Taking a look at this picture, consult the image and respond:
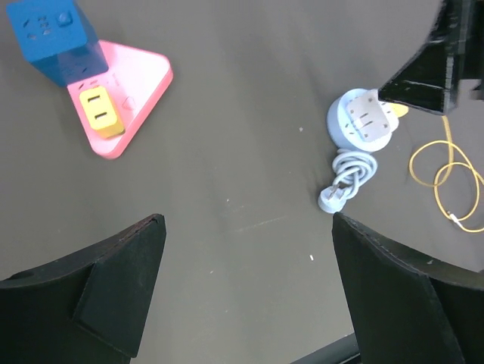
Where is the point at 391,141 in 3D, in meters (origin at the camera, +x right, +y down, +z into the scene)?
(0.248, -0.069, 0.498)

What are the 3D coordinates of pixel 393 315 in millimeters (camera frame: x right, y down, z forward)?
(43, 39, 86)

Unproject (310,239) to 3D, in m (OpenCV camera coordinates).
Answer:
(0.092, 0.081, 0.422)

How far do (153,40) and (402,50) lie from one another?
0.44m

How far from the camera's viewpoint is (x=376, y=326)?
9.8 cm

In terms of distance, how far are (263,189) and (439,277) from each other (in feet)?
1.12

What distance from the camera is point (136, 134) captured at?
0.38 metres

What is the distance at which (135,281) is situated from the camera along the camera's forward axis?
11.1cm

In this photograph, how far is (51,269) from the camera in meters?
0.08

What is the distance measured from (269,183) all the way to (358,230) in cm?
30.2

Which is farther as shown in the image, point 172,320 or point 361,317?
point 172,320

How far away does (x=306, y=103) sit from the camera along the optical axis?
1.504 ft

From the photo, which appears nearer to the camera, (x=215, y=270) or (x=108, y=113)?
(x=108, y=113)

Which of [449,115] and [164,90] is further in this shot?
[449,115]

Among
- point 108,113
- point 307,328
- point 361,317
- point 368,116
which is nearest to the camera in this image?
point 361,317

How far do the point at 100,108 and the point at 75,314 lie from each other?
0.26m

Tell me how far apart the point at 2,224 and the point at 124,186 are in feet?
0.42

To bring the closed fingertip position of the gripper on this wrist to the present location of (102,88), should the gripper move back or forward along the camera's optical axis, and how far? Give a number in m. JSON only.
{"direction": "forward", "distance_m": 0.144}

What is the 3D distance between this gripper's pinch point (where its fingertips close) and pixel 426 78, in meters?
0.24

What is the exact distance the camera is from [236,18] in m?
0.45

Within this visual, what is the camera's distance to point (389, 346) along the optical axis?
89 mm

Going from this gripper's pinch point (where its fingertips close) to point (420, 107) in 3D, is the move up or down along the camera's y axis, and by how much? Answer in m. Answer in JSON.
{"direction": "up", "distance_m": 0.094}

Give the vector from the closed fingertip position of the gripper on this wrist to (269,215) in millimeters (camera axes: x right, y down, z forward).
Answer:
(32, 27, 260)

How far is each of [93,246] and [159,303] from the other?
28.1cm

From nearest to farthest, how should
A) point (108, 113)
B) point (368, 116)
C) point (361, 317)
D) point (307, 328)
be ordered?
point (361, 317) < point (108, 113) < point (307, 328) < point (368, 116)

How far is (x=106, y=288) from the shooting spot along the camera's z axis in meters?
0.09

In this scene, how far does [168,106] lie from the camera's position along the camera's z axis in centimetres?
39.3
